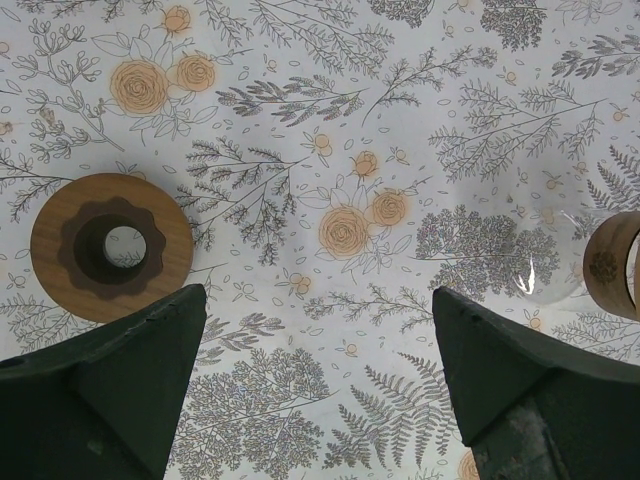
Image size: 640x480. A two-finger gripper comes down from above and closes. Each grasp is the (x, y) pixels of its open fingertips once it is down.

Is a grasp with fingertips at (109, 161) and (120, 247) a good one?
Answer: Yes

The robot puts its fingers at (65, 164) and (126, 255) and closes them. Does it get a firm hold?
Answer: Yes

